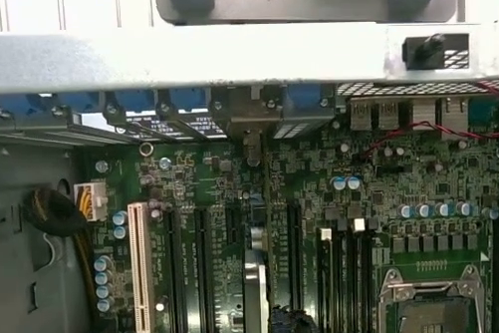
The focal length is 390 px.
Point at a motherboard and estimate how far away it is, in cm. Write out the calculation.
Location: (341, 241)
Opposite edges: (95, 254), (494, 241)
Size in the image = sqrt((494 - 95)**2 + (254 - 241)**2) = 399 px
Physical size ~ 27.5 cm
Distance = focal length * physical size / size in the image = 390 * 27.5 / 399 = 26.9 cm
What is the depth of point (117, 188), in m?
0.26
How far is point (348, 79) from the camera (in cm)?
11.3
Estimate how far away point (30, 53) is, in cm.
10.7
